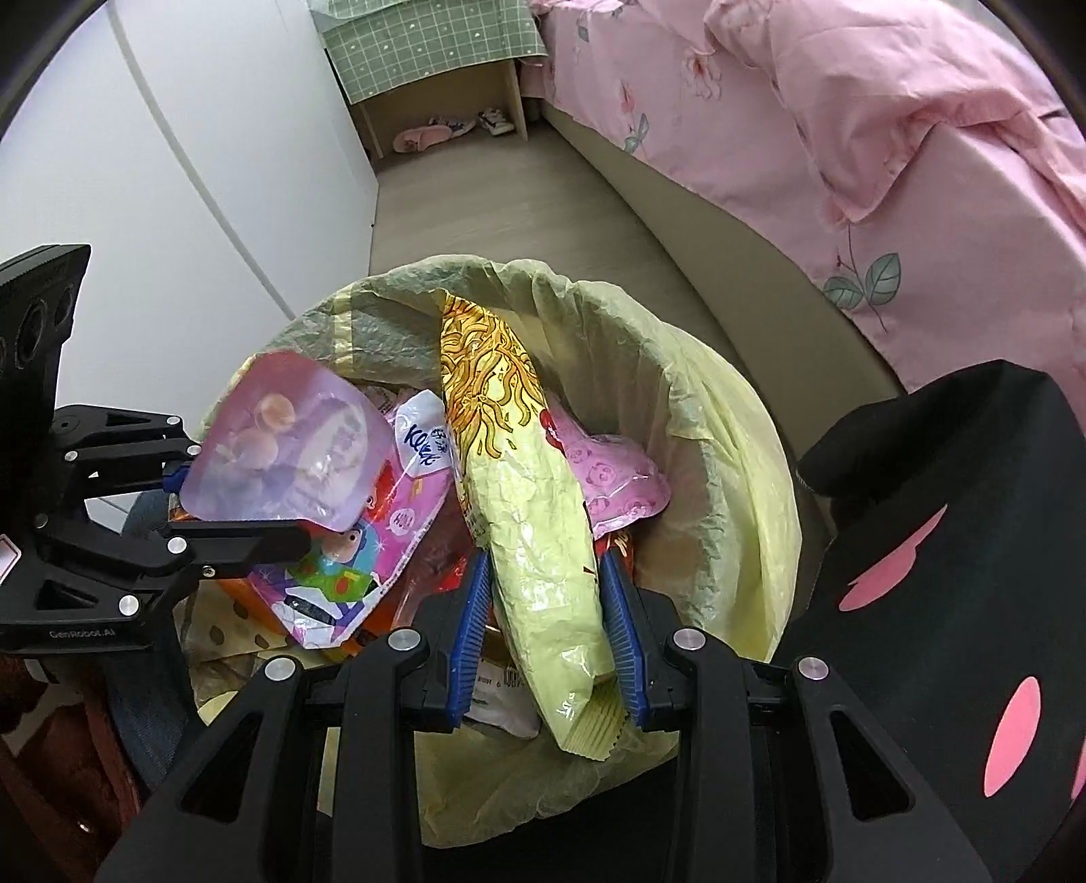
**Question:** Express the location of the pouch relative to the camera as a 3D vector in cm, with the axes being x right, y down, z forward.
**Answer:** (-8.8, -0.2, 13.4)

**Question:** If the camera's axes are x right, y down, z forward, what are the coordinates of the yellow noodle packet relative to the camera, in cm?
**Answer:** (-0.4, 1.3, 11.6)

